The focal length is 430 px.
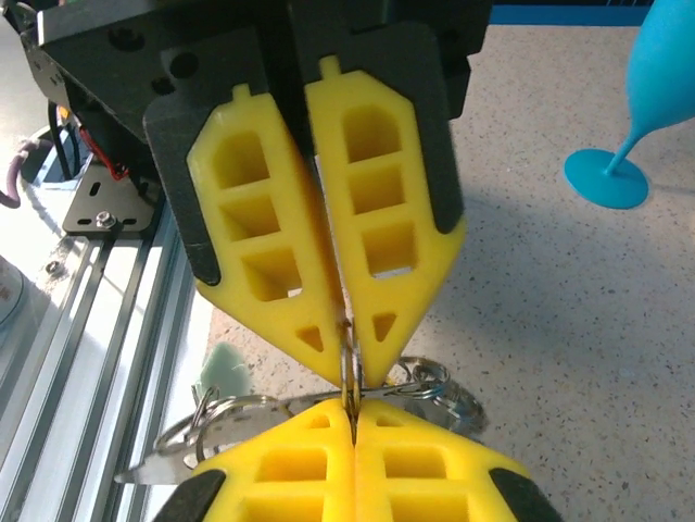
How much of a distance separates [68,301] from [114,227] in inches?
2.51

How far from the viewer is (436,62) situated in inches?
3.18

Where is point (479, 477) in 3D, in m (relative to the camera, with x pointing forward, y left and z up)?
(0.061, -0.019, -0.030)

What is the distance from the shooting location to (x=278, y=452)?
0.232 ft

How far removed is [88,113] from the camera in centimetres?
30.4

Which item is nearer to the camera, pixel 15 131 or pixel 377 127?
pixel 377 127

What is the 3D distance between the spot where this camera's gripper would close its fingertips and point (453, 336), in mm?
213

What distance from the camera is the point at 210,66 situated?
86 millimetres

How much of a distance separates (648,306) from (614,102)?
255mm

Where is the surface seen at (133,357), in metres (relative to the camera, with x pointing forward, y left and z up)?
(0.280, 0.143, -0.061)

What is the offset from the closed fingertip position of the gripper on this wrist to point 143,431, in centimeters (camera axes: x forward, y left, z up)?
(16.4, 12.7, -6.6)

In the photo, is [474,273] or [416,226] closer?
[416,226]

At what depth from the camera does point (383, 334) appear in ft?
0.29

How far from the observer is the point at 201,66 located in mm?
87

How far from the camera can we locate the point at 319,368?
9.0cm

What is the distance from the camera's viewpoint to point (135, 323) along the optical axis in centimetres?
29.3

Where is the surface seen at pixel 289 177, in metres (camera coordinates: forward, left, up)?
(0.085, 0.012, 0.017)

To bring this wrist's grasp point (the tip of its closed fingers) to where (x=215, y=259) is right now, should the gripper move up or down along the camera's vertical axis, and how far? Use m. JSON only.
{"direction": "up", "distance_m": 0.036}

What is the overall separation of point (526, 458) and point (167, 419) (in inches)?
8.57

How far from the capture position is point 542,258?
0.33 metres

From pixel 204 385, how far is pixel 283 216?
21.7 centimetres

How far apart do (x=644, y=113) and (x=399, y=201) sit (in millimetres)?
322

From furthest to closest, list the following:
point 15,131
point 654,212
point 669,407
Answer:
1. point 15,131
2. point 654,212
3. point 669,407

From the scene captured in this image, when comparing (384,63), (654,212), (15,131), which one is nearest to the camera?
(384,63)

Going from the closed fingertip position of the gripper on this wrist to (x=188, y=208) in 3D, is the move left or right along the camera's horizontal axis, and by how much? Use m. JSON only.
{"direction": "left", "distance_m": 0.034}

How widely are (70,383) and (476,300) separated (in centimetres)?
27.7

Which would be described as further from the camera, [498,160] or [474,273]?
[498,160]
